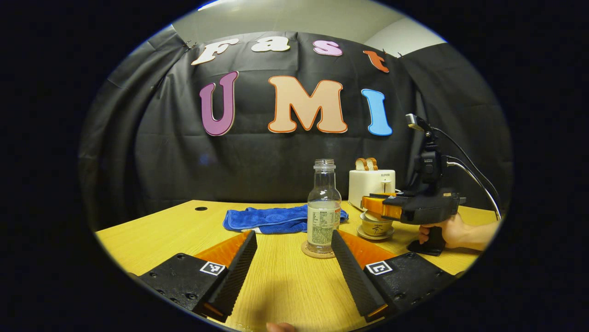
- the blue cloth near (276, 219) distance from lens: 40.2 centimeters
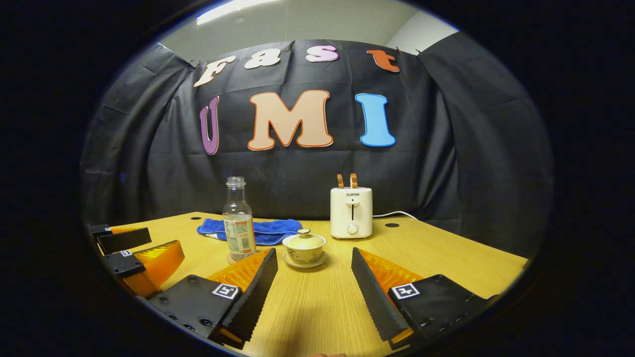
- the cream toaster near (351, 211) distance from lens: 45.1 centimeters
